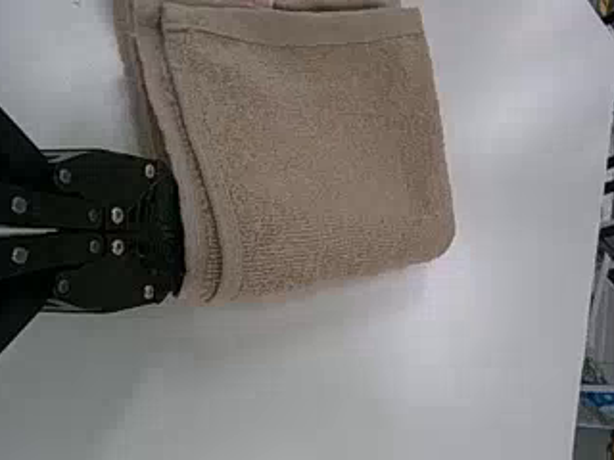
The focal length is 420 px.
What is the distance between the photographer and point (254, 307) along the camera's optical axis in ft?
0.717

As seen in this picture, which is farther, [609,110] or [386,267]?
[609,110]

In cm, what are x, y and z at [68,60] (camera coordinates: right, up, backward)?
(-11.3, 8.1, -20.3)

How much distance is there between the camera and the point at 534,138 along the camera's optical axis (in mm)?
425

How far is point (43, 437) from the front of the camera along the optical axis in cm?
16.1

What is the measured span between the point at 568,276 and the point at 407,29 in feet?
0.914

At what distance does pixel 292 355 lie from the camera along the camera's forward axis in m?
0.221

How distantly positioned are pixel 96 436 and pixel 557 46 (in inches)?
25.21

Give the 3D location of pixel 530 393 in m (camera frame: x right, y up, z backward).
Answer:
(0.171, -0.125, -0.307)

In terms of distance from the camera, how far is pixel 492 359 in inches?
11.68

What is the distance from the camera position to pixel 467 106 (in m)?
0.376

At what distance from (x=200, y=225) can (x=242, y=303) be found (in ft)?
0.174

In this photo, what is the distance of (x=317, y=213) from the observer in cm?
21.4

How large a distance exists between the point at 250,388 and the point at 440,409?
0.427ft

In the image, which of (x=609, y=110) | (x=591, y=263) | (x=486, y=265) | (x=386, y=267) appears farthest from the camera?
(x=609, y=110)

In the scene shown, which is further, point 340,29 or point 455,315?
point 455,315

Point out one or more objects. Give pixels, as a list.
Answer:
- towel [311, 152]

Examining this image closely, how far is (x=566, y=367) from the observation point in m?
0.340
